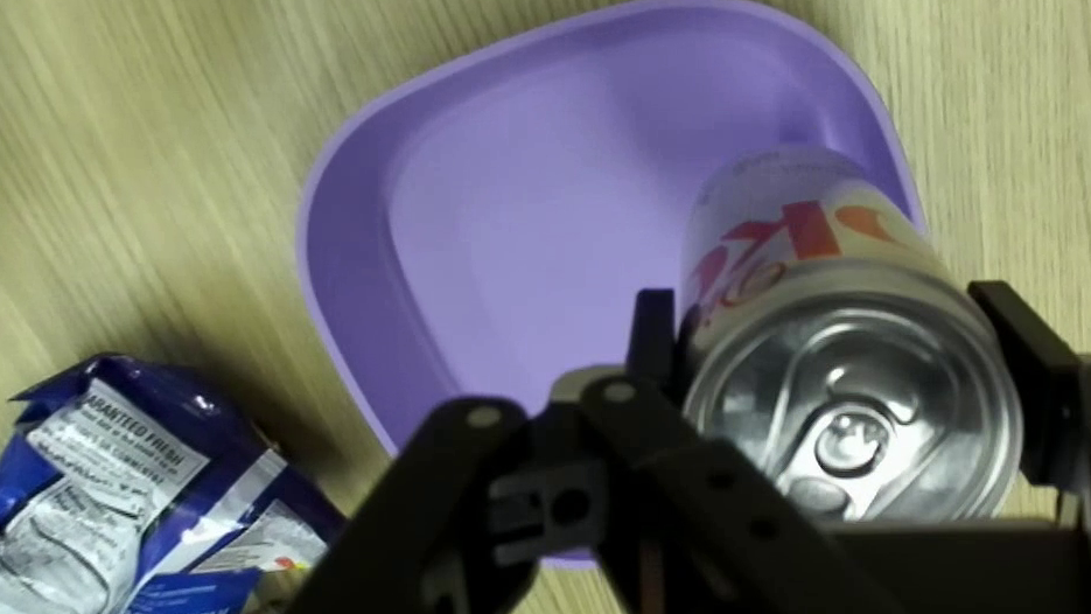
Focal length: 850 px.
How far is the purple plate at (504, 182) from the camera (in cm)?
25.1
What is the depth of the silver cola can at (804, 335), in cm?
13.9
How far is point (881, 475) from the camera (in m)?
0.140
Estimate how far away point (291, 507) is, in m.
0.269
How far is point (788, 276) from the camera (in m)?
0.142
